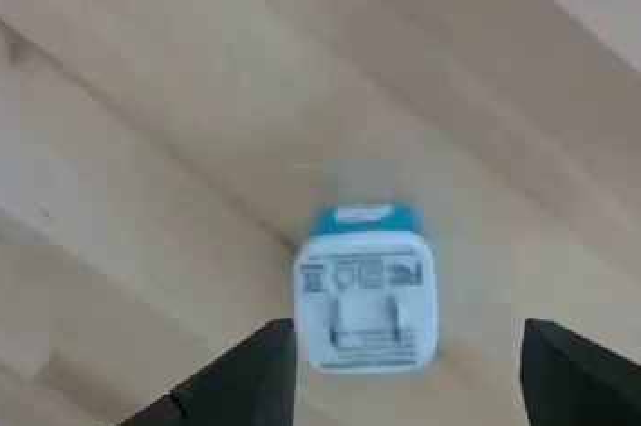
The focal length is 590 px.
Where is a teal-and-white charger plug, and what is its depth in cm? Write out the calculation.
Pixel: (363, 262)
Edges: (295, 288), (436, 288)
Size in pixels = 436 - 295 = 141 px
Actual size ≈ 3.6 cm
Depth = focal length · actual size / size in pixels = 590 · 3.6 / 141 = 15.1 cm
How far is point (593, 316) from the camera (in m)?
0.186
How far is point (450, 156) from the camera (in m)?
0.173
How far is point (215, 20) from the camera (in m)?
0.163
